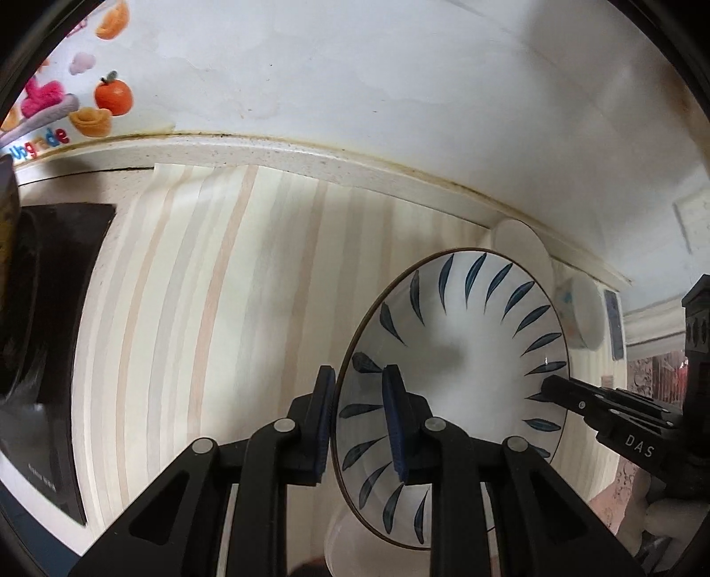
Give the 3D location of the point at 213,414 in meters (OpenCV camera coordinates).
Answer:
(-0.131, 0.104, 0.212)

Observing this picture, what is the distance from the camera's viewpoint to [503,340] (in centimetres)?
16.2

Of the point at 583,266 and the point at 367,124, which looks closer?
the point at 367,124

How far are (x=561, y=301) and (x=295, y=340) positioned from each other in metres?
0.352

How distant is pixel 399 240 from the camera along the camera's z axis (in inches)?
12.20

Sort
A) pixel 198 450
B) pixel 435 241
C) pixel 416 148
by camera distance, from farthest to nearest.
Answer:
pixel 435 241 → pixel 416 148 → pixel 198 450

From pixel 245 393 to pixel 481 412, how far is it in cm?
19.7

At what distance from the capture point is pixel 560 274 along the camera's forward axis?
15.34 inches

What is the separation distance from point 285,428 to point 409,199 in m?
0.325

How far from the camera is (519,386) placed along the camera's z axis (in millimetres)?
160

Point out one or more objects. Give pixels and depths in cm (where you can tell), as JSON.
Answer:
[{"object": "colourful sticker", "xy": [89, 97]}, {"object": "black appliance", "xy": [48, 320]}, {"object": "striped counter", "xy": [199, 310], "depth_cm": 23.4}, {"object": "white wall", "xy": [355, 66], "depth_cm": 17.8}]

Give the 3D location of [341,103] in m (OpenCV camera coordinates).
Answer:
(-0.015, -0.199, 0.222)

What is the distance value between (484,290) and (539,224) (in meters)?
0.317

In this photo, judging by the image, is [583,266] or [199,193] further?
[583,266]

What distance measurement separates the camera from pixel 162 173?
0.841 feet

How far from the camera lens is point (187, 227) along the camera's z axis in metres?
0.250

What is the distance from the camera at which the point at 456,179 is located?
0.310m

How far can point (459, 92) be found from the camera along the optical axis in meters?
0.189
